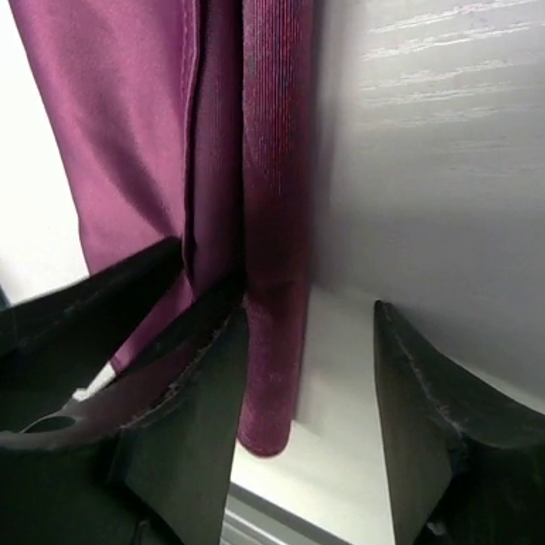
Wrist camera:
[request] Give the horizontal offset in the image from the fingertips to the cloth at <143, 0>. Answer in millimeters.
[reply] Approximately 36 mm to the left.
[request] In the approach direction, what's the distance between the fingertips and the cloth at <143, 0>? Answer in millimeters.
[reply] Approximately 41 mm.
